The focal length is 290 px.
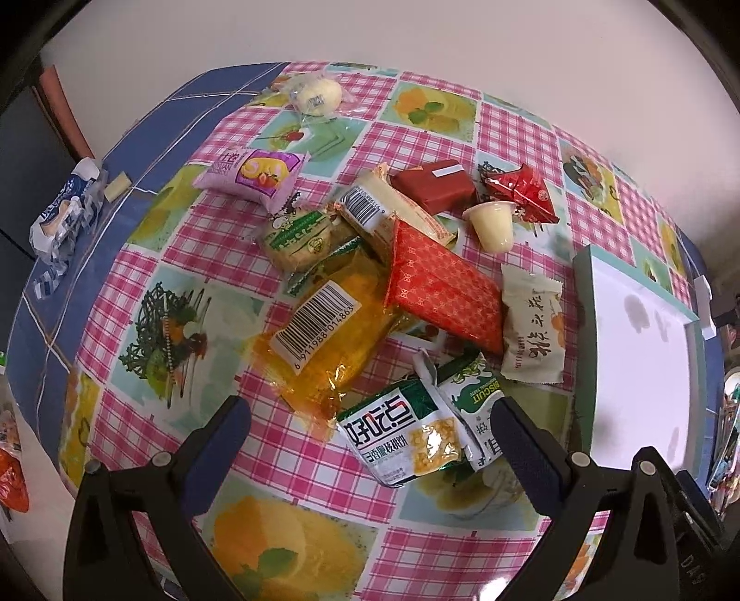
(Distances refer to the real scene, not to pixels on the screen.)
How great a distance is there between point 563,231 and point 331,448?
0.985ft

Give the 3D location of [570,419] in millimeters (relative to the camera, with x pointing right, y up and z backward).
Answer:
(164, -83, -177)

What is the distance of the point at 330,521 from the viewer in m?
0.148

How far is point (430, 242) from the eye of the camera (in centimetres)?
17.1

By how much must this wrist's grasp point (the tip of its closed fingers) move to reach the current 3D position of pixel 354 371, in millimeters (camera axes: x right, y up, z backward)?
(-7, 6, -22)

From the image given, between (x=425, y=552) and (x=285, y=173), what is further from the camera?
(x=285, y=173)

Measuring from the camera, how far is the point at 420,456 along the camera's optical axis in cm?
13.2

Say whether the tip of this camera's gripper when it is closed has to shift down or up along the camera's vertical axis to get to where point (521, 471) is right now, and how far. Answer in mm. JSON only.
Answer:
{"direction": "down", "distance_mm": 17}

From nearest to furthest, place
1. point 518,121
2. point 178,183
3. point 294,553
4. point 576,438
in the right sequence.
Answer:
point 294,553
point 576,438
point 178,183
point 518,121

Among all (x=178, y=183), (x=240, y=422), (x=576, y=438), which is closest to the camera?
(x=240, y=422)

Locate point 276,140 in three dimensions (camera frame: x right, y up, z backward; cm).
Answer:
(-10.2, 19.6, -25.9)

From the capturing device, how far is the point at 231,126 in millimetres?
268

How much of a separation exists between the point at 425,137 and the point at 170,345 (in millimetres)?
326

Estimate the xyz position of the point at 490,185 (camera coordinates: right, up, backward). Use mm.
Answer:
(99, 108, -199)

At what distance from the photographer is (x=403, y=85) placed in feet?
0.995

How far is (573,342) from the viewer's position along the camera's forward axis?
7.84 inches

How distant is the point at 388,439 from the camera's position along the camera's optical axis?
140 millimetres

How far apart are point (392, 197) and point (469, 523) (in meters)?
0.233

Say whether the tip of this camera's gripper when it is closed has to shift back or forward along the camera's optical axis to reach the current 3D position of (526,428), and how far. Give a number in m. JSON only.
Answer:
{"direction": "back", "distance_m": 0.052}

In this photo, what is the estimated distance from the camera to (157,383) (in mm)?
168

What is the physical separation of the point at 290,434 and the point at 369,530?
0.083m

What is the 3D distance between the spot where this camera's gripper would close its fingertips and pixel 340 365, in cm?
2.2

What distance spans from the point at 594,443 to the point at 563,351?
0.095 meters

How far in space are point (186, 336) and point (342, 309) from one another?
0.129 m

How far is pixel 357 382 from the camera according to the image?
18.2cm

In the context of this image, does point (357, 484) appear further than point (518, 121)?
No
